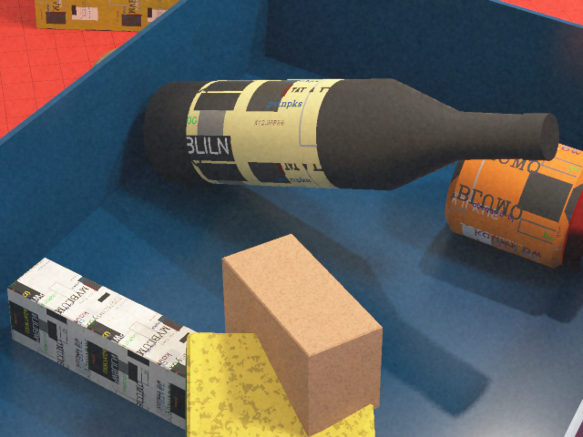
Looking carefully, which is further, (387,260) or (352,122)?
(387,260)

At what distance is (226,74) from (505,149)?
332 millimetres

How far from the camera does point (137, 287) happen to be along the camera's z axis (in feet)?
2.968

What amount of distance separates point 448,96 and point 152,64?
0.258 metres

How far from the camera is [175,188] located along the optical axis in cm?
99.5

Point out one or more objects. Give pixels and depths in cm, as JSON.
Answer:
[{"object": "bottle", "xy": [326, 133], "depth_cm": 87.3}]

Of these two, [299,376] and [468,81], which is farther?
[468,81]

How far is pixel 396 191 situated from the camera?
1009mm

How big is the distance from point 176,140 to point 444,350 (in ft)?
0.804

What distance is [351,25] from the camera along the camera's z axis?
1.090 m

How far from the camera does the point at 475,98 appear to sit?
42.13 inches

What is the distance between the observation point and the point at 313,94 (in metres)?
0.890

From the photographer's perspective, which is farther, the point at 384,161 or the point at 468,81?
the point at 468,81

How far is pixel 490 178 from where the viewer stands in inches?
35.85

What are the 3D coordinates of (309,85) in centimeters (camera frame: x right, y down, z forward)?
(1.2, -9.2, 90.2)

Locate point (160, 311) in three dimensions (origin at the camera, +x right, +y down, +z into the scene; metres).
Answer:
(-0.089, 0.063, 0.887)

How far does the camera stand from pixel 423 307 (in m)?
0.907

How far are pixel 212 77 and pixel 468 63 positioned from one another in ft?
0.683
